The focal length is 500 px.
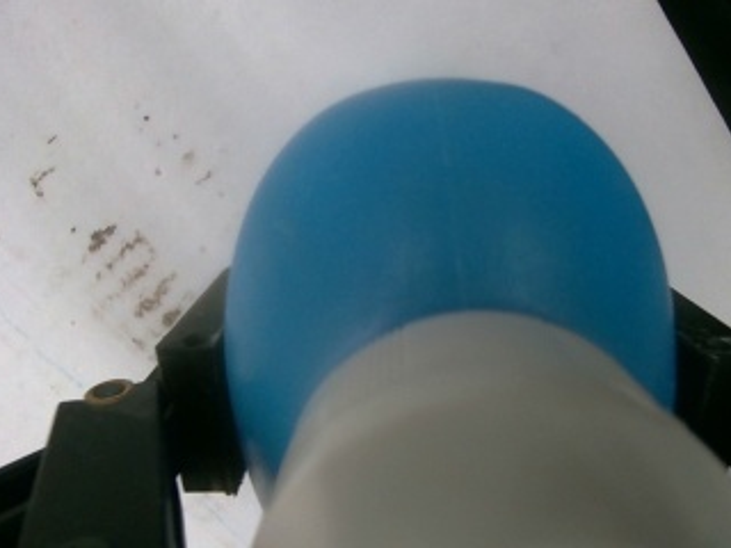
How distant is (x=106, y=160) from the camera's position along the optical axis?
21.0cm

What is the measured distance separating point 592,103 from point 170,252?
0.616ft

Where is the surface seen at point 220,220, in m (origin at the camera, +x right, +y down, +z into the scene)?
(-0.062, -0.023, 0.215)

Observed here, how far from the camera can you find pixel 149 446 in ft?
0.25

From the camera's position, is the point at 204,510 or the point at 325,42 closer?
the point at 325,42

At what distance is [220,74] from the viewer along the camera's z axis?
0.20m

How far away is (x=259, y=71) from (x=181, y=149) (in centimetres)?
4.5

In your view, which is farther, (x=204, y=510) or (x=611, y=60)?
(x=204, y=510)

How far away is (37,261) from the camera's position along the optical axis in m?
0.22

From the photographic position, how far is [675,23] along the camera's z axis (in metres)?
0.19

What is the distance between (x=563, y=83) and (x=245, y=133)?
0.424 ft

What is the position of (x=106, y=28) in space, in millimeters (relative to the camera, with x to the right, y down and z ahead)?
(-101, -95, 195)

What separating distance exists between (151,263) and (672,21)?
0.24 m

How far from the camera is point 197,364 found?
0.304ft

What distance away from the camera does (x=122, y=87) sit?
0.660ft

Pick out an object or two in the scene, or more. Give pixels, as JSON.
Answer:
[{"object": "bottle", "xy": [448, 250]}]

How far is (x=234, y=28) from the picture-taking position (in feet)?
0.63

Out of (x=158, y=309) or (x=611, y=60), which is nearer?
(x=611, y=60)
